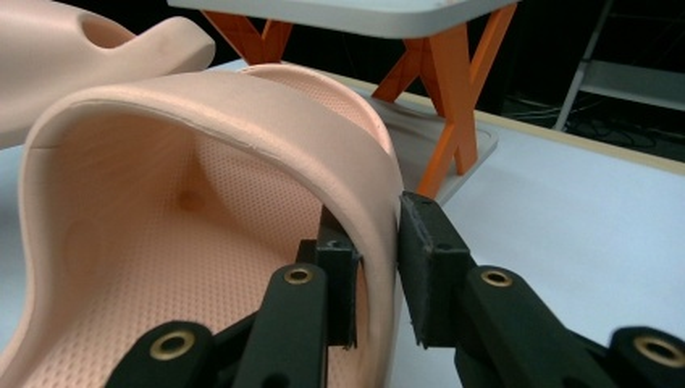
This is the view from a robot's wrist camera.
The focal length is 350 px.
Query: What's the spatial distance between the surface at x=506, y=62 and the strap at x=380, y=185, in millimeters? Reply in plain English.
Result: Taking depth into account, the surface at x=506, y=62 and the strap at x=380, y=185 are 1762 mm apart.
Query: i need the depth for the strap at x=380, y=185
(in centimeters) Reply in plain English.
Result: In this image, the depth of the strap at x=380, y=185 is roughly 10.2 cm.
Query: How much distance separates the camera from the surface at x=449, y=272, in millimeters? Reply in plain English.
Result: The estimated depth of the surface at x=449, y=272 from the camera is 73 mm.
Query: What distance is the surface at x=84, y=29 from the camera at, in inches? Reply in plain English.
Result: Along the camera's viewing axis, the surface at x=84, y=29 is 8.6 in out.
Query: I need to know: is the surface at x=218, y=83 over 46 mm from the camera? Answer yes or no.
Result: Yes.
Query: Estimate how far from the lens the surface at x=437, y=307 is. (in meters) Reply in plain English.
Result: The surface at x=437, y=307 is at a depth of 0.075 m.
